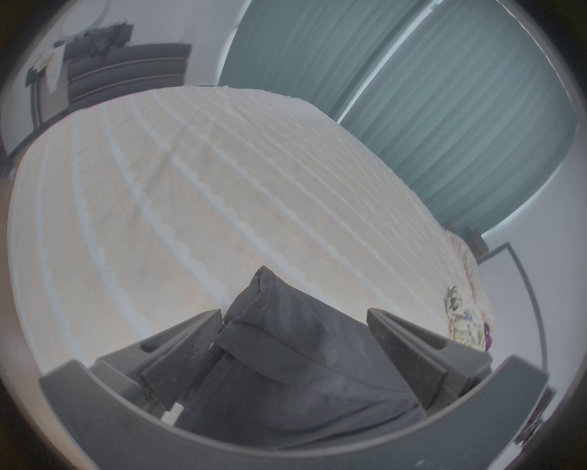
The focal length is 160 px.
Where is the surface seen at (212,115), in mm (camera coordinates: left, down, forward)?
(204, -304, 317)

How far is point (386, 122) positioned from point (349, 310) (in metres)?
1.45

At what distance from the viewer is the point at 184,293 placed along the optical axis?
0.428 feet

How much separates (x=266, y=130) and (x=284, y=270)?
38.4cm

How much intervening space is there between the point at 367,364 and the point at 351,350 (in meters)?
0.04

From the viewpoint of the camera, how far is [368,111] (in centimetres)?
100.6

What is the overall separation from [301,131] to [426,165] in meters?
1.24

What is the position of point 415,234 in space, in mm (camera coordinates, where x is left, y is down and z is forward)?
(-452, -1, 498)

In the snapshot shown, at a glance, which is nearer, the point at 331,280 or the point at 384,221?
the point at 331,280

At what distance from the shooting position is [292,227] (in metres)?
0.24

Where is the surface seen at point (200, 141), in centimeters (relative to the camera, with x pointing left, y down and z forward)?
(17.3, -17.6, 24.8)

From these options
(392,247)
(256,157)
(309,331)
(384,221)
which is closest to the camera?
(309,331)

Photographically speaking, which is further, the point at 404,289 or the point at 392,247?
the point at 392,247

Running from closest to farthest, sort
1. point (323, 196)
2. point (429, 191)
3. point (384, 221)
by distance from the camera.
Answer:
point (323, 196)
point (384, 221)
point (429, 191)

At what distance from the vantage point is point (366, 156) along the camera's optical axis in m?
0.73

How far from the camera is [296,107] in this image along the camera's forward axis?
2.311 feet

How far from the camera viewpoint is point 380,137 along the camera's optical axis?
1.09 metres

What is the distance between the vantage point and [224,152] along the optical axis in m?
0.26

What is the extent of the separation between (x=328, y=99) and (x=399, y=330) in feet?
5.25

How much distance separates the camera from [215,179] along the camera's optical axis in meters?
0.22

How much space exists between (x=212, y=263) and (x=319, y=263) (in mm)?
142

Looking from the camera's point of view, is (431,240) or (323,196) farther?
(431,240)

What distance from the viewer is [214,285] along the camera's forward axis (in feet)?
0.49
